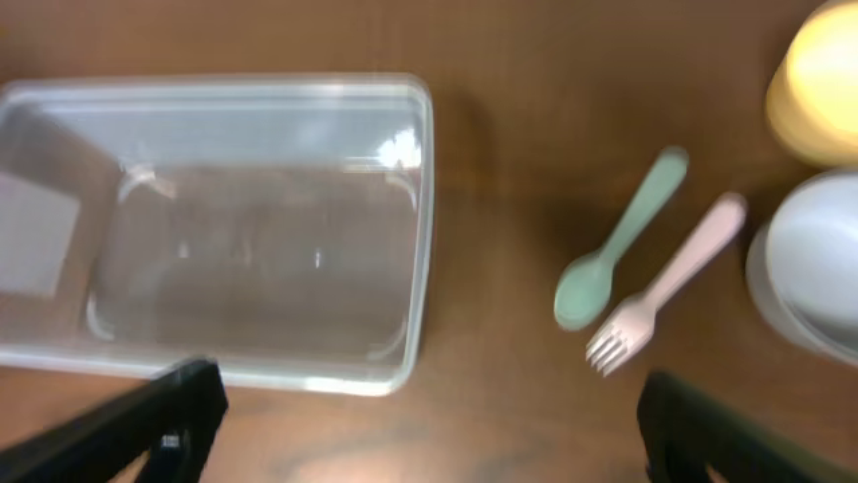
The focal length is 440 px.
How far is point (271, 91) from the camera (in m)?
0.288
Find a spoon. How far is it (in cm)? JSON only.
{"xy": [582, 295], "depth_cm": 31.1}
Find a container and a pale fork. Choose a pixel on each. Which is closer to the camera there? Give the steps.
Container: at (216, 199), depth ≈ 37.2 cm
Pale fork: at (624, 334), depth ≈ 30.0 cm
Depths: 30.0 < 37.2
Closer: pale fork
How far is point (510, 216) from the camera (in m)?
0.339
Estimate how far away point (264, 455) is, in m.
0.312
